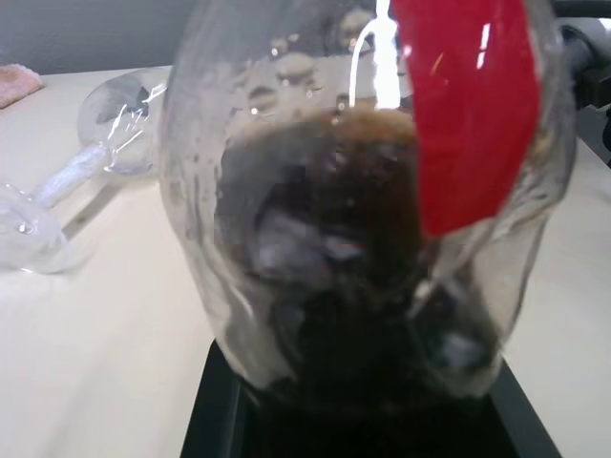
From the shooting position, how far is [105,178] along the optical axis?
29.6 cm

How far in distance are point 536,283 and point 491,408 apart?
136 mm

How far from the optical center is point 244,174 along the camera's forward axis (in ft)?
0.652

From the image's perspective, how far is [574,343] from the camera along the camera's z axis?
0.507 feet

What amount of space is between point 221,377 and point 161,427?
96 mm

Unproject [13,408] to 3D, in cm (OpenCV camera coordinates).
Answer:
(-11.9, 7.3, 15.3)

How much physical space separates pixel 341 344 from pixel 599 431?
4.30 inches

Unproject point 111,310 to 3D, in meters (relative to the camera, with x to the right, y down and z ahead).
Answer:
(-0.098, 0.041, 0.190)

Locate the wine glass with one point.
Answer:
(105, 144)

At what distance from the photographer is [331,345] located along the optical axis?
0.295 feet

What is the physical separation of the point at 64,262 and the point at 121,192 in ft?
0.247

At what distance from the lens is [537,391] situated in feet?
0.462

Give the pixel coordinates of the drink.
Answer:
(354, 285)

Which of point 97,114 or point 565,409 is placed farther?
point 97,114

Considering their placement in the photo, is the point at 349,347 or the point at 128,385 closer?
the point at 349,347

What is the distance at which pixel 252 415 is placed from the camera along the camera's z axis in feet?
0.224

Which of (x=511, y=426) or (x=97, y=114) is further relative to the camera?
(x=97, y=114)

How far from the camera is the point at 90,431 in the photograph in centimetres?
14.3

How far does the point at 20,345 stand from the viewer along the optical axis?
17.7cm
